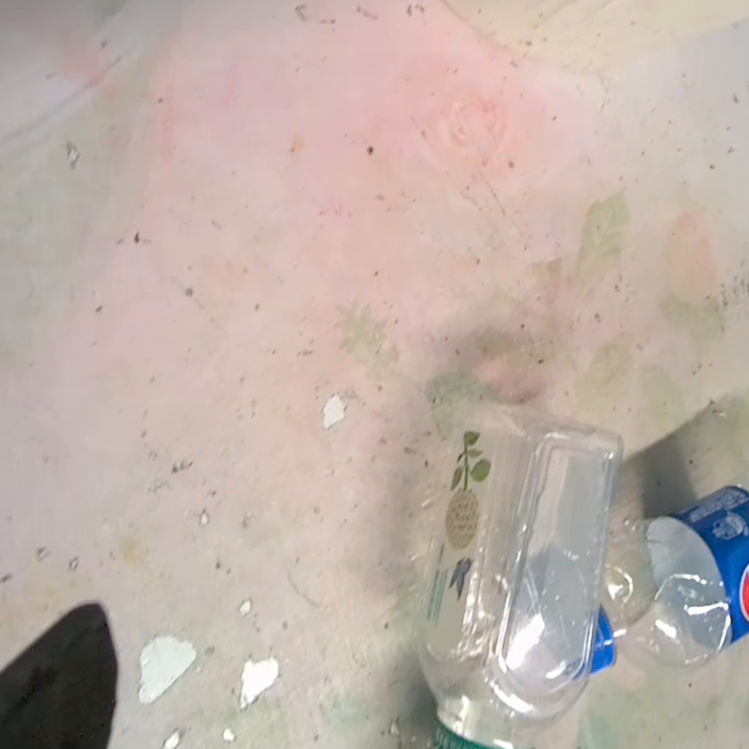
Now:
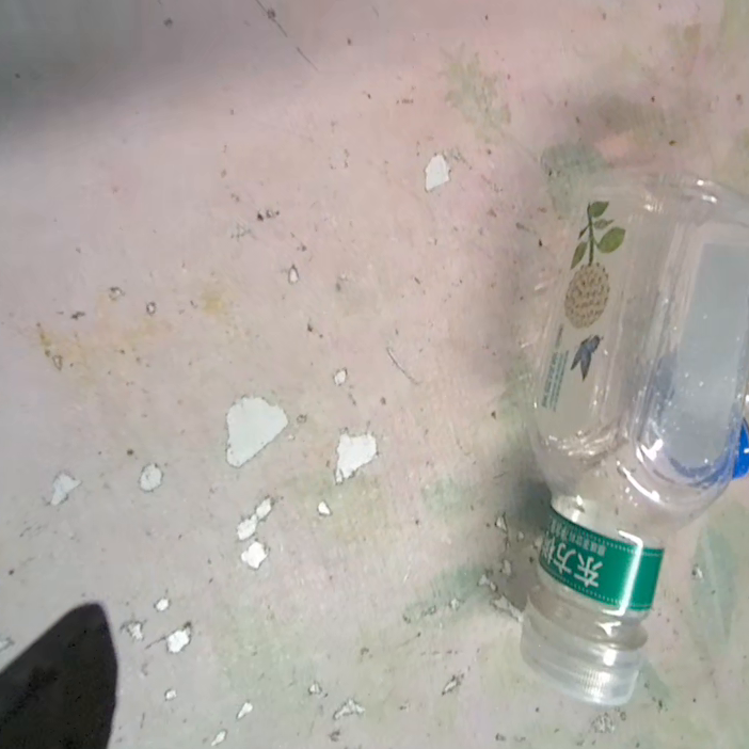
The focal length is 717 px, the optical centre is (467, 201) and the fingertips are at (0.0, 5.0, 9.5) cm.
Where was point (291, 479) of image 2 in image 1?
[198, 710]
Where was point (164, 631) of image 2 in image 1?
out of view
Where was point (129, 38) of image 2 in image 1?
[64, 327]
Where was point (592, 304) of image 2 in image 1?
[466, 528]
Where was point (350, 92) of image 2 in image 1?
[257, 350]
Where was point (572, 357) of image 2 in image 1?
[450, 576]
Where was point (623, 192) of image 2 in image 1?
[490, 426]
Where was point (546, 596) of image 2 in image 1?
out of view
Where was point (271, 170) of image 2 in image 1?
[186, 426]
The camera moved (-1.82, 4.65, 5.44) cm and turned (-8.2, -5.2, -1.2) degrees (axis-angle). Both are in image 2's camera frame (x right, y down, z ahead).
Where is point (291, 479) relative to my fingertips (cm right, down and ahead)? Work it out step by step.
In image 1: (198, 710)
Lens distortion: small, but non-square pixels can throw off triangulation
Depth ≈ 23.3 cm
Right of the camera ≈ -5.7 cm
Down from the camera ≈ 8.4 cm
From the fingertips = (right, down, depth) − fingertips = (-5.7, 8.4, 23.3) − (0.0, 5.0, 9.5) = (-5.7, 3.4, 13.8) cm
Is that point where the fingertips would close? no
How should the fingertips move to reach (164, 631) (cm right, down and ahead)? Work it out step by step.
In image 1: out of view, so can't triangulate
Depth ≈ 21.7 cm
Right of the camera ≈ -9.1 cm
Down from the camera ≈ 12.1 cm
From the fingertips = (right, down, depth) − fingertips = (-9.1, 12.1, 21.7) − (0.0, 5.0, 9.5) = (-9.1, 7.1, 12.2) cm
Is that point where the fingertips would close? no
